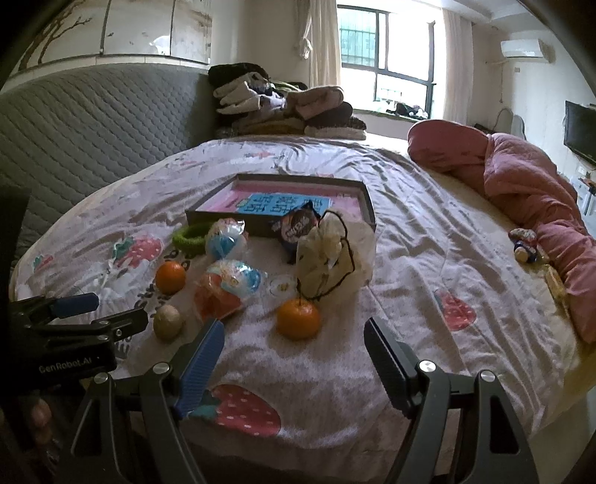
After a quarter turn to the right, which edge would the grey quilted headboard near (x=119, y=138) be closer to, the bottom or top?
top
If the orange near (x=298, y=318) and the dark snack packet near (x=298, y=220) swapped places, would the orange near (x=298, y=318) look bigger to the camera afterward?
no
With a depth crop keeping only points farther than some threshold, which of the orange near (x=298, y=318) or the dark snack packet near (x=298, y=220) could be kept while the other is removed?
the dark snack packet
